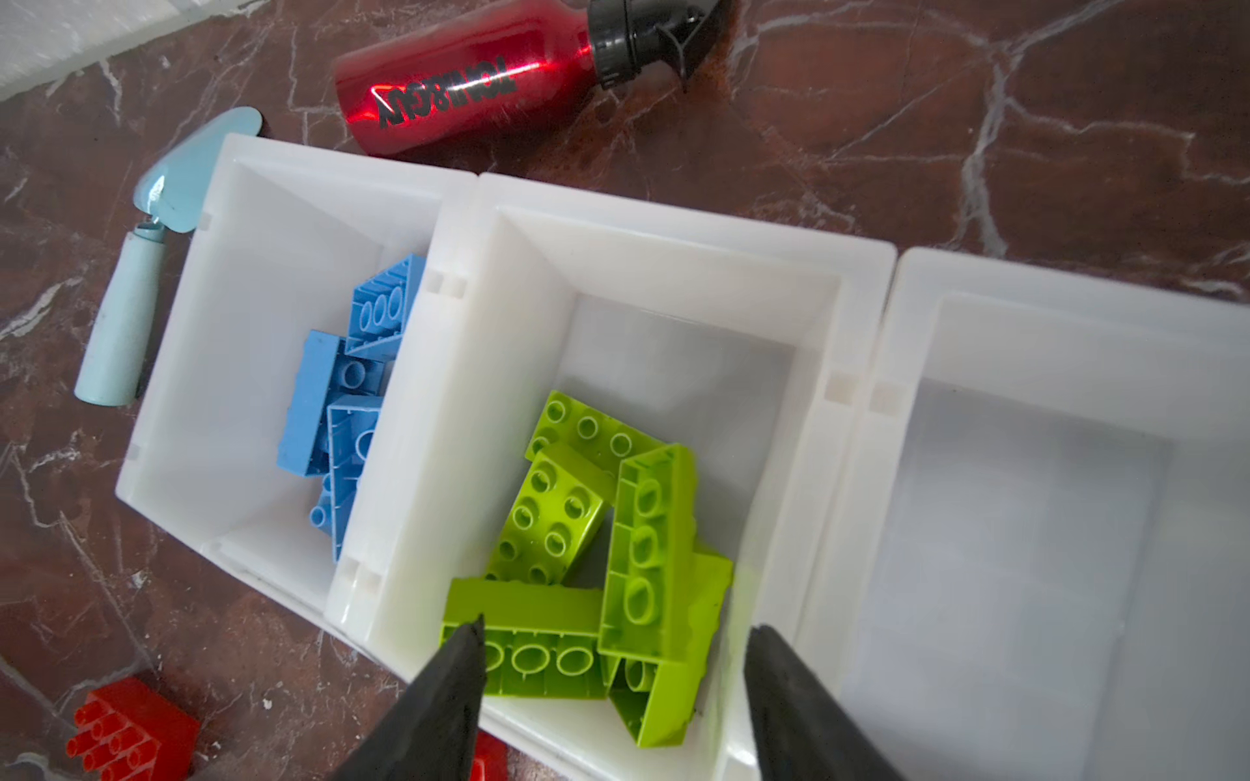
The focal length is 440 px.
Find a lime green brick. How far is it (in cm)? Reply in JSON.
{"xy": [644, 630], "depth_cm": 13.5}
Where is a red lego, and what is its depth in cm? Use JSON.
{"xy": [137, 739], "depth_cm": 23.8}
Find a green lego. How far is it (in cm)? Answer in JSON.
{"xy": [540, 619], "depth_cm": 15.0}
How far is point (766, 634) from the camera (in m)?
0.09
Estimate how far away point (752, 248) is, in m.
0.11
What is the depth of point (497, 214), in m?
0.14
